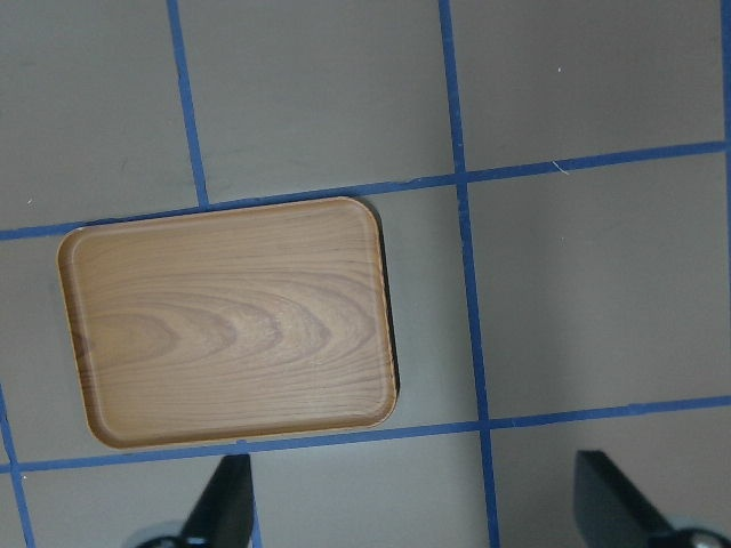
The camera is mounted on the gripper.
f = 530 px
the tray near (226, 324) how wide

Around 31.2 cm across.

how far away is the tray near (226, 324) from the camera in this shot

Depth: 51.7 cm.

